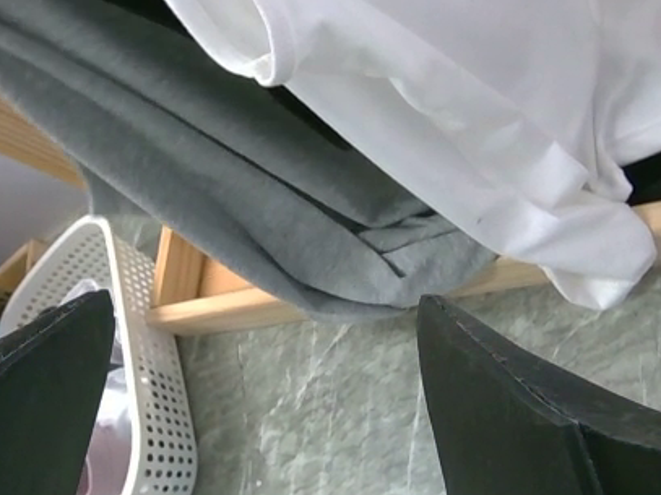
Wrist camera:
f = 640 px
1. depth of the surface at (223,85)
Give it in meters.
0.321 meters
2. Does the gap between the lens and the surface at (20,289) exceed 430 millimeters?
yes
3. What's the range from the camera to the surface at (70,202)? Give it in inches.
34.9 inches
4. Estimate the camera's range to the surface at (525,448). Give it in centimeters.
8.3 centimeters
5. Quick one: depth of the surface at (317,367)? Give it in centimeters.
51.7 centimeters
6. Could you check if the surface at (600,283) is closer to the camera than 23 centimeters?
no
